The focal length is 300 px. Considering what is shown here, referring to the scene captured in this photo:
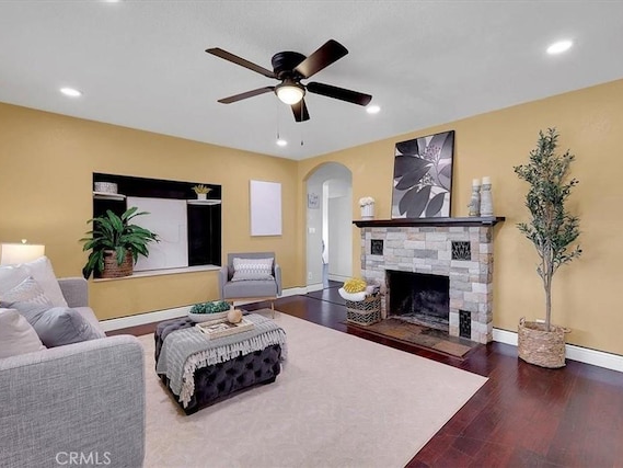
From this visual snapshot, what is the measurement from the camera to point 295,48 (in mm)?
2310

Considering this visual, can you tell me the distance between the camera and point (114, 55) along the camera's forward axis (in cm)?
248

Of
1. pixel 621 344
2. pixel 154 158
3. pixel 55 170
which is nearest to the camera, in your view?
pixel 621 344

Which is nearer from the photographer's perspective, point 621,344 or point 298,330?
point 621,344

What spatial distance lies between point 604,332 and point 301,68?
358 cm

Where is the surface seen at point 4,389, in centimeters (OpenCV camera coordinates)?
(-115, 59, 120)

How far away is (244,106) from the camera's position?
343 centimetres

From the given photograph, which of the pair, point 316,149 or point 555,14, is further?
point 316,149

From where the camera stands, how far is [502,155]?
3.38m

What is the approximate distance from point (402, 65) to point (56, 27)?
2.53 m

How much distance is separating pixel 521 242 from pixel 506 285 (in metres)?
0.52

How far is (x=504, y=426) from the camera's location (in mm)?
1956

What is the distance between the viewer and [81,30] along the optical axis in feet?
7.15

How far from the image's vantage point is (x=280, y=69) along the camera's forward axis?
229 cm

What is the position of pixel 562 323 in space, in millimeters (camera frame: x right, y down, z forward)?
(2578, 921, 2976)

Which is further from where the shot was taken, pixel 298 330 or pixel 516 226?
pixel 298 330

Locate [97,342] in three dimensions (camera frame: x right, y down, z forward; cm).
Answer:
(-98, 50, 144)

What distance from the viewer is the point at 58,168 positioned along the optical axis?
3.79 m

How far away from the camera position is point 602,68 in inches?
97.4

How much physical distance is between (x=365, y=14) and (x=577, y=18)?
4.56 feet

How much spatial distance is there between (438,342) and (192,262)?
12.9 ft

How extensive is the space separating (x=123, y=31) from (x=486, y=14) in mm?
2447

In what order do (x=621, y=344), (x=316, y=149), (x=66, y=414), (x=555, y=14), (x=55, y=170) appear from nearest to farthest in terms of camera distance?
(x=66, y=414)
(x=555, y=14)
(x=621, y=344)
(x=55, y=170)
(x=316, y=149)
